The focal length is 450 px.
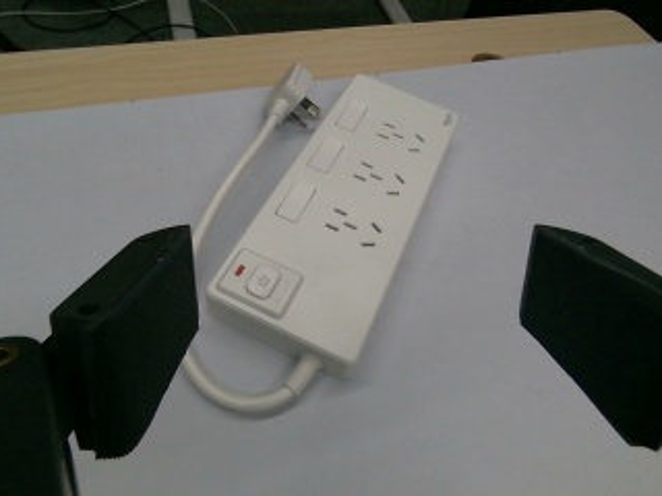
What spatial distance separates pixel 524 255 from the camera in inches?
12.04

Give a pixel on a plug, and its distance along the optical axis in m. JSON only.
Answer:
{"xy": [294, 98], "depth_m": 0.314}

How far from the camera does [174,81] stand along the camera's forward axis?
1.232 ft

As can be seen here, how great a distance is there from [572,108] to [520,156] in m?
0.094

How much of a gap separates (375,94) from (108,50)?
23.8 cm

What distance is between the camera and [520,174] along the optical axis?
34.9 centimetres

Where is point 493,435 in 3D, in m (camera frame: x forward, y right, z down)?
(0.238, 0.087, 0.100)

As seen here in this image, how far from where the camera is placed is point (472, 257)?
0.299 meters

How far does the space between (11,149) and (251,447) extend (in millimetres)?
246

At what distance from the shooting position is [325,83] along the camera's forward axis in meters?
0.373

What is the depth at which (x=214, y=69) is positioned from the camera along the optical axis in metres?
0.391

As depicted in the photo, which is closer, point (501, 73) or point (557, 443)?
point (557, 443)

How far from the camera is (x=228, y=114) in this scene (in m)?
0.337

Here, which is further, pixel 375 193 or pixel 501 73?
pixel 501 73

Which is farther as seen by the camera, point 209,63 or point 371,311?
point 209,63

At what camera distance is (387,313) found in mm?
267

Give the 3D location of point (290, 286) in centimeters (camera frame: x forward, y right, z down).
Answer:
(23.8, -2.1, 2.0)

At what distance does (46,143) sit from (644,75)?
541 mm

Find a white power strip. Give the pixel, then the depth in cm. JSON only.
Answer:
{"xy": [340, 220], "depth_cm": 26.8}
